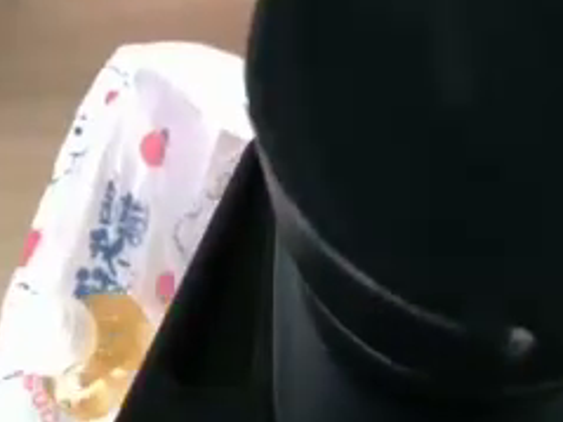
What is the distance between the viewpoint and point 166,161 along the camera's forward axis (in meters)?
0.564

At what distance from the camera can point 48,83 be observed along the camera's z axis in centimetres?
83.4

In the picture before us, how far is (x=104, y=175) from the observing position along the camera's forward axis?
54.0 centimetres

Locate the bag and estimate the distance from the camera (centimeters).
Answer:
(107, 310), 41.7 centimeters

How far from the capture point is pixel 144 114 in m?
0.545

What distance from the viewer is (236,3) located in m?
0.718

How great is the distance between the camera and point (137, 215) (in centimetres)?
55.1
